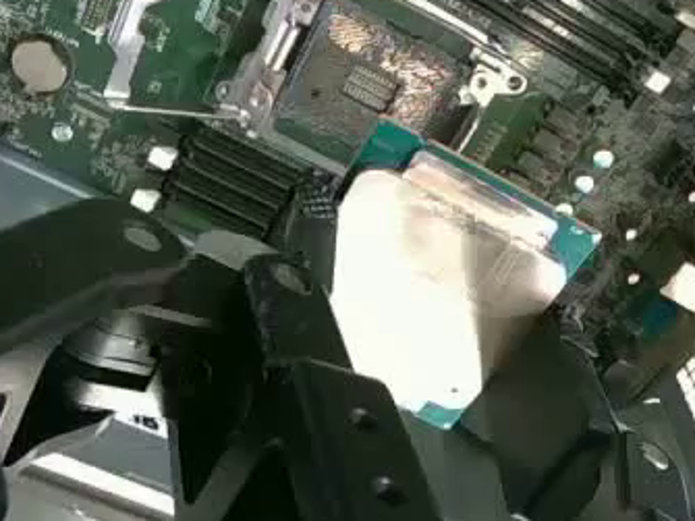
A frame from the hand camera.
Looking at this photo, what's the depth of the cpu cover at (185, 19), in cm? Approximately 30.9 centimeters
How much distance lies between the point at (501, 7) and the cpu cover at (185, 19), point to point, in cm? Approximately 11.4 centimeters
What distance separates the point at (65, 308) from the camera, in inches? Approximately 3.4 inches
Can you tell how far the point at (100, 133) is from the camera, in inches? Approximately 13.1 inches
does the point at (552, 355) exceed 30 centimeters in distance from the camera No
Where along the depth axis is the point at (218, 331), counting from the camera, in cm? Approximately 10.8 centimeters
